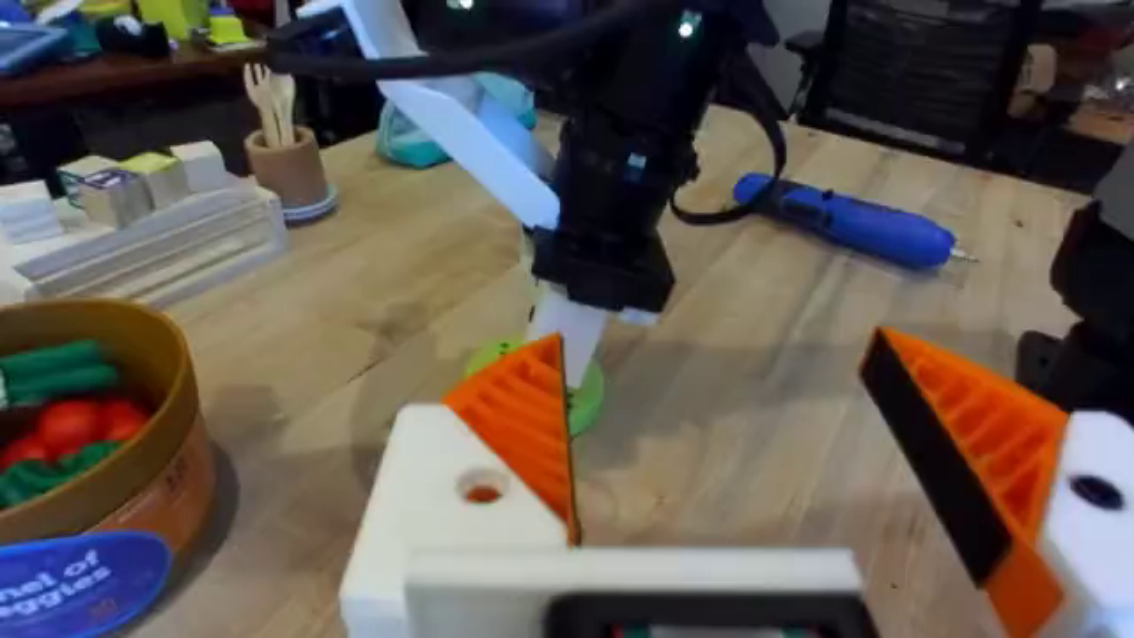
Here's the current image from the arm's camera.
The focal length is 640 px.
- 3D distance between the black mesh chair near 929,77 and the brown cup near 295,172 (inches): 60.5
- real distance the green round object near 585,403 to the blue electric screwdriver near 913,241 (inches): 14.3
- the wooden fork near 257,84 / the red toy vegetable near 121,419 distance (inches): 15.6
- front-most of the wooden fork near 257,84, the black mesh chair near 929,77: wooden fork
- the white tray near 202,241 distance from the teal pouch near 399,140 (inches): 9.9
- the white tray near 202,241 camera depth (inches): 19.4
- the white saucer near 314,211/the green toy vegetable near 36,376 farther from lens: white saucer
